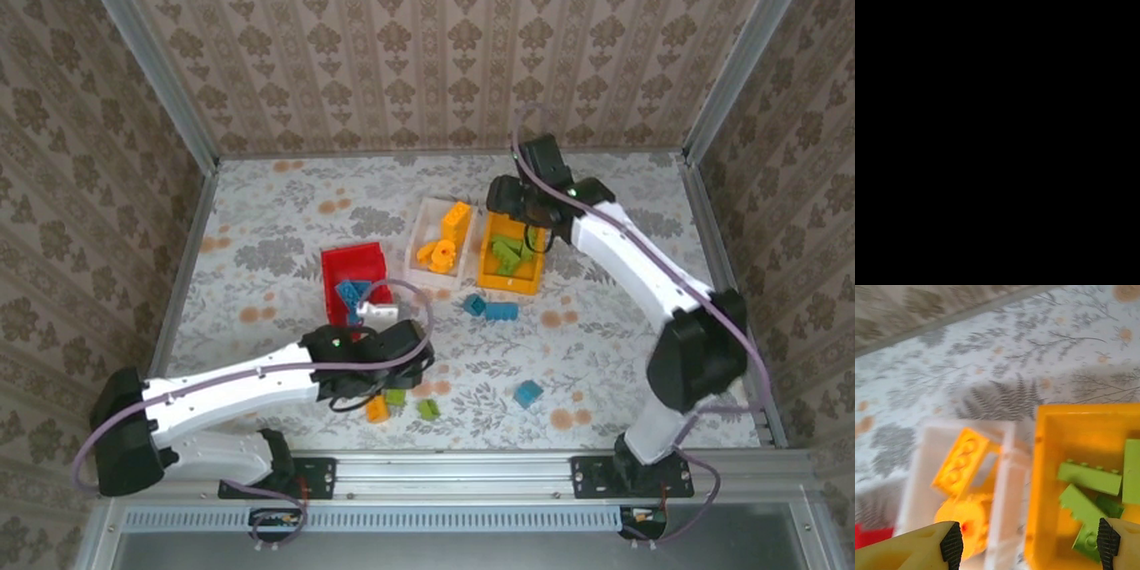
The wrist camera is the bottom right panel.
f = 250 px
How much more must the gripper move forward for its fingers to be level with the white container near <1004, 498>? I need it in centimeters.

11.9 cm forward.

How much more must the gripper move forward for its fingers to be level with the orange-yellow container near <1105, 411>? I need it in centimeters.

14.1 cm forward.

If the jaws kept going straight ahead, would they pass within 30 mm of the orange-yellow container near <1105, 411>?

No

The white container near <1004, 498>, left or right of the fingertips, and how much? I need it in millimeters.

Approximately 21 mm left.

